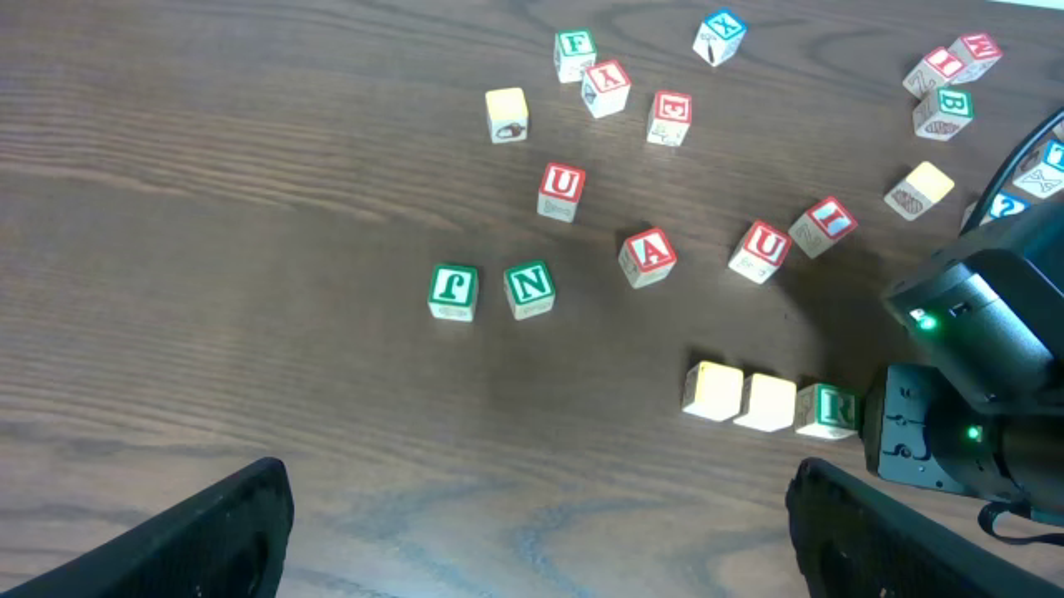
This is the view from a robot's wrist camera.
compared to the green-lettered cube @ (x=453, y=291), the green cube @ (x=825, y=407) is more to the right in this shot.
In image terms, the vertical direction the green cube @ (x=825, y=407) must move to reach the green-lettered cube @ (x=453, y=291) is up.
